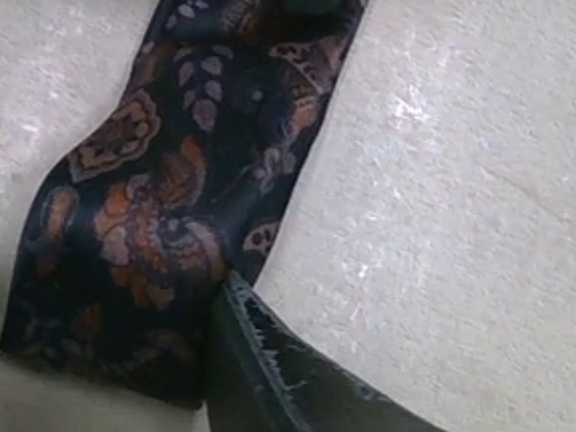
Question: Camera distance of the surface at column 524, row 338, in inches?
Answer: Around 7.0 inches.

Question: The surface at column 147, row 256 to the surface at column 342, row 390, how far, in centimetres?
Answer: That's roughly 5.5 centimetres.

